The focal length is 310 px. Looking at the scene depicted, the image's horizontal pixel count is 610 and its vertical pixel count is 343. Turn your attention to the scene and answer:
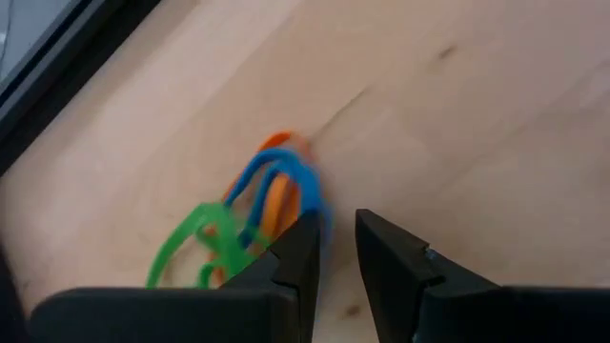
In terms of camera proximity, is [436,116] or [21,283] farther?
[21,283]

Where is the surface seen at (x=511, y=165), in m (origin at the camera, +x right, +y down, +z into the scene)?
(0.065, -0.003, 0.098)

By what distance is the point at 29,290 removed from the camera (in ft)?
0.54

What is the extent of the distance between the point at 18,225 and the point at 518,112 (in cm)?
24.8

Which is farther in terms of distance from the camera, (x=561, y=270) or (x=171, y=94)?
(x=171, y=94)

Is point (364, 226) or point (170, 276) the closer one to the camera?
point (364, 226)

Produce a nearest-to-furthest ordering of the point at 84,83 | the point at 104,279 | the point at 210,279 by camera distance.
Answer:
1. the point at 210,279
2. the point at 104,279
3. the point at 84,83

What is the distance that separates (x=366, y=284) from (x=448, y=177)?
45mm

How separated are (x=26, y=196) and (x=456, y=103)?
22.5cm

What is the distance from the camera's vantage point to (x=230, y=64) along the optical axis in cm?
13.9

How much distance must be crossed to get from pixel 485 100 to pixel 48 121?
0.22 metres

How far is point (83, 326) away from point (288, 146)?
9.5 cm

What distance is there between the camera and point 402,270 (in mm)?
66

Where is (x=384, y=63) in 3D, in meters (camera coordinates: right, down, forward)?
(0.029, -0.042, 0.116)

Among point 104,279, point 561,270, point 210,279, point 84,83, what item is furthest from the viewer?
point 84,83

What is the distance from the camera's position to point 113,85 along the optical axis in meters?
0.16

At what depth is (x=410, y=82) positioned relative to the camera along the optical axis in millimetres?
112

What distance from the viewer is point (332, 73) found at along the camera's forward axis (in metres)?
0.12

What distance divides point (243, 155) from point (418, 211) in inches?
2.85

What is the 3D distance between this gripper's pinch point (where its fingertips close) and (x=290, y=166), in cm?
2.9

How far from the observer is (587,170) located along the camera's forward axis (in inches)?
3.59

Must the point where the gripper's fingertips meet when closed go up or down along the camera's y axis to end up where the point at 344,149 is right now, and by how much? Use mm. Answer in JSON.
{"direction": "up", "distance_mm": 29}

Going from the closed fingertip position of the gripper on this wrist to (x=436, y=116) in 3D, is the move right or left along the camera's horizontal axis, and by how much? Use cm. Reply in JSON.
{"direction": "right", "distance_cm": 3.5}

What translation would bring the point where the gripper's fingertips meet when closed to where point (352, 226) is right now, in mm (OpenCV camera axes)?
(6, 0, 2)

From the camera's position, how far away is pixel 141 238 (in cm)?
14.2

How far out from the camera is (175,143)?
0.470 ft

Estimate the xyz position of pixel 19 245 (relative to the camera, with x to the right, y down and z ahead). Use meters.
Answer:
(-0.161, 0.040, 0.171)
